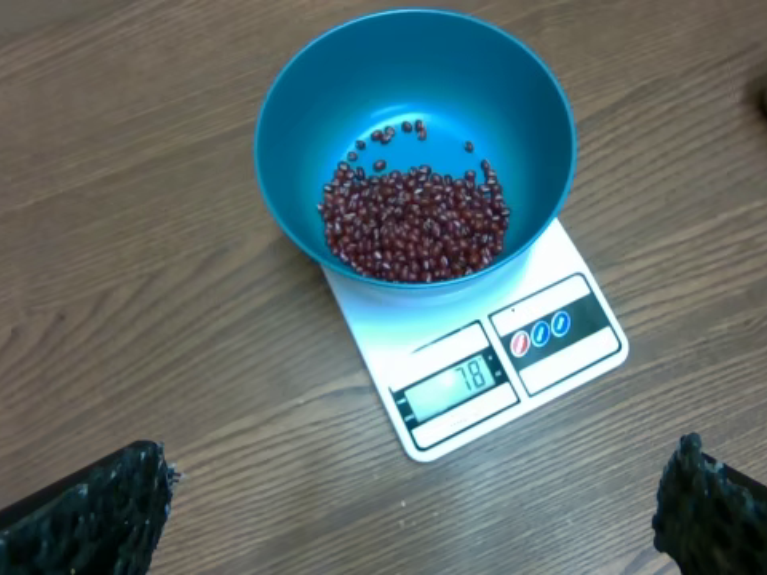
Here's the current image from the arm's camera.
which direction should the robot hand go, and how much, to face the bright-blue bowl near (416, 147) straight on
Left by 0.004 m, up by 0.005 m
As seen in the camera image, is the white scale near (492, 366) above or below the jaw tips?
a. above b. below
a. above
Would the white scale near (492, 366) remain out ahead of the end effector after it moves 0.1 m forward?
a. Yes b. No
a. Yes
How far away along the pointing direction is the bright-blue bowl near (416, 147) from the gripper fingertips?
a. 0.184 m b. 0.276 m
b. 0.276 m
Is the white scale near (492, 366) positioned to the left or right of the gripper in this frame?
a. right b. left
a. right
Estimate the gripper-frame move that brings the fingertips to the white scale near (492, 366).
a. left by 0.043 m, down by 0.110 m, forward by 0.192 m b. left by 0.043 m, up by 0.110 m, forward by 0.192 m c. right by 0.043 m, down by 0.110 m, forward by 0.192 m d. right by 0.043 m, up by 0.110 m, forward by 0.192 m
c. right by 0.043 m, down by 0.110 m, forward by 0.192 m
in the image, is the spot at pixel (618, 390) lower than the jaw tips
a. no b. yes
a. no
